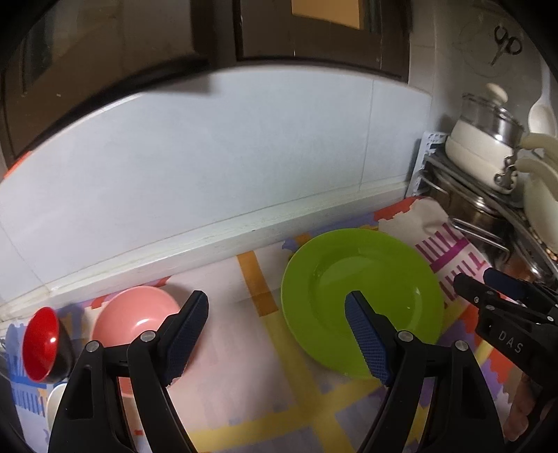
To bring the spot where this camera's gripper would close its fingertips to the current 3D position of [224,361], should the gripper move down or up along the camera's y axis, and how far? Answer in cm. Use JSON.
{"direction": "down", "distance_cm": 10.0}

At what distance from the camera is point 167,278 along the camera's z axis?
266 mm

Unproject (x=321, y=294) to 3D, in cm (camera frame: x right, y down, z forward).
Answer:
(5.6, 7.1, 25.4)

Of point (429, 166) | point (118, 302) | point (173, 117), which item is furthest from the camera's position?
point (429, 166)

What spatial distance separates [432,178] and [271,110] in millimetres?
316

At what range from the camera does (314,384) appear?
178 mm

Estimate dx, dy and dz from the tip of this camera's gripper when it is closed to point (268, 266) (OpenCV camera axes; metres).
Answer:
(-0.011, 0.005, 0.156)

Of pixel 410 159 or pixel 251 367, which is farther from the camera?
pixel 410 159

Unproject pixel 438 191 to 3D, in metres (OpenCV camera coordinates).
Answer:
(0.297, -0.083, 0.305)

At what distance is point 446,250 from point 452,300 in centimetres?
10.9

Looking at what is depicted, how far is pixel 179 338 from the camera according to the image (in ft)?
0.24

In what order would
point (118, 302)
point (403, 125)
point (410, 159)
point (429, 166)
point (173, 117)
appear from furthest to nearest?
point (410, 159) > point (429, 166) > point (403, 125) > point (118, 302) > point (173, 117)

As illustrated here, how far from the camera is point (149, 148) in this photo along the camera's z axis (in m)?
0.18

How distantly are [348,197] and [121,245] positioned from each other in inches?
13.86

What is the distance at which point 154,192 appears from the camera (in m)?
0.21

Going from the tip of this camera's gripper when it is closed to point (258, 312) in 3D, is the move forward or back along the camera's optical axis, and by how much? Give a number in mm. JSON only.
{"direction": "forward", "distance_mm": 112}

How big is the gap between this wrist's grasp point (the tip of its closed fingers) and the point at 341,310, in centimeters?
14.4

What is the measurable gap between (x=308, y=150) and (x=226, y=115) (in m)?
0.12

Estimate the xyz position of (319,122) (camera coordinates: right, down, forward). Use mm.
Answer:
(55, -145, 239)

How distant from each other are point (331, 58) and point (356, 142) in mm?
145

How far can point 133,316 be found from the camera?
20.2 centimetres

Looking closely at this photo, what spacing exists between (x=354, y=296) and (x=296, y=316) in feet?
0.44

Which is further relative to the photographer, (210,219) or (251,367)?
(210,219)

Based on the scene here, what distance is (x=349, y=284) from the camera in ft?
0.87

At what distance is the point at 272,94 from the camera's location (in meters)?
0.20

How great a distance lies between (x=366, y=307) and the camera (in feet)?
0.30

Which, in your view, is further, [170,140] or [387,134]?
[387,134]
